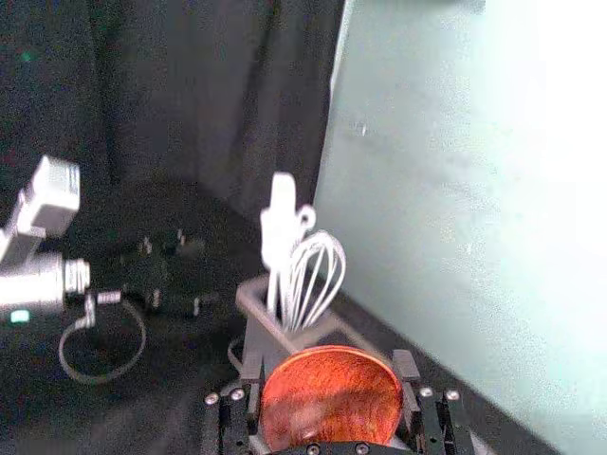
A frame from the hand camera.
the spot at (413, 328) distance from lens: 0.914 m
the spot at (299, 274) depth estimate: 0.313 m
the spot at (186, 213) depth estimate: 0.730 m
the spot at (248, 311) / the spot at (397, 212) distance: 0.603 m
